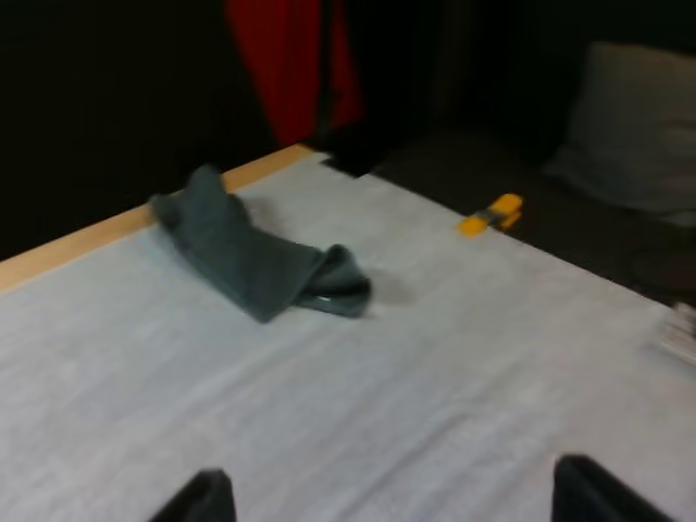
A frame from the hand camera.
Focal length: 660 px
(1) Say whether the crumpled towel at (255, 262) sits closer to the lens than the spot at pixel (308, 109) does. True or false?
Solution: true
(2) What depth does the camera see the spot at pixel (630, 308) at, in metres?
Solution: 0.672 metres
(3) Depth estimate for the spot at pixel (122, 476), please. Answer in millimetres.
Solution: 495 millimetres
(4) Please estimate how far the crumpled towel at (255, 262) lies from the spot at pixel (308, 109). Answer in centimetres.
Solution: 38.8 centimetres
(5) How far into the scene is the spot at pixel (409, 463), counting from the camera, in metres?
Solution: 0.511 metres
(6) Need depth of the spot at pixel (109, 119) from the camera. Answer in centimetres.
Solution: 77.7 centimetres
